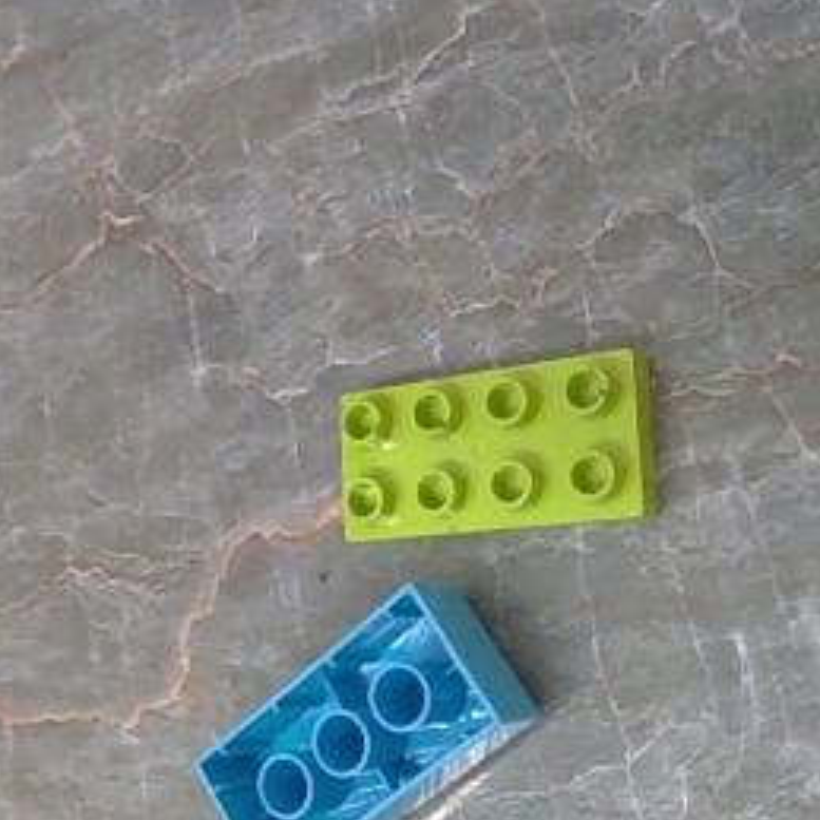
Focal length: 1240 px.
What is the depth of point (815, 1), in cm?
22.5
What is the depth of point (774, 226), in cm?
22.5
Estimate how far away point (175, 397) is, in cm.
30.1
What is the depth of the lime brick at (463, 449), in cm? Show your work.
Real span ~ 6.4 cm
Opposite edges: (344, 461), (650, 431)
Span in the image = sqrt((650 - 344)**2 + (461 - 431)**2) = 307 px
Distance from the camera = focal length * real span / span in the image = 1240 * 6.4 / 307 = 25.9 cm
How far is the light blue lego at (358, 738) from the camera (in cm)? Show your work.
Real span ~ 3.4 cm
Opposite edges: (310, 670), (410, 809)
Span in the image = sqrt((410 - 310)**2 + (809 - 670)**2) = 171 px
Distance from the camera = focal length * real span / span in the image = 1240 * 3.4 / 171 = 24.7 cm
